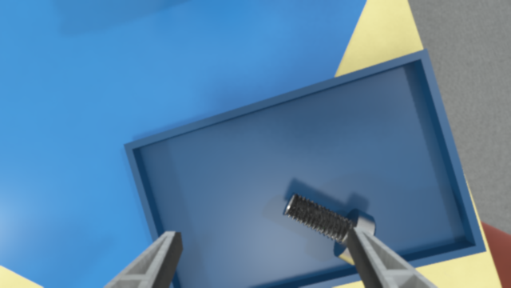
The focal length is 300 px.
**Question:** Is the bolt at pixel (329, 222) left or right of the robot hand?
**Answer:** It's right for the bolt at pixel (329, 222).

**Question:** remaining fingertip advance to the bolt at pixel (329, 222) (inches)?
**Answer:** Roughly 3.4in.

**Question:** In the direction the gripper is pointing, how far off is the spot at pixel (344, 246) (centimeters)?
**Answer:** About 7.5cm, forward only.

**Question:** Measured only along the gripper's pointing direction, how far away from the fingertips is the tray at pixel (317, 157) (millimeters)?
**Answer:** About 124mm.

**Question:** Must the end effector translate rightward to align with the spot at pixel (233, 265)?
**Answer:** no

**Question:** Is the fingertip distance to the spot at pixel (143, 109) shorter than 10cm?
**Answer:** no

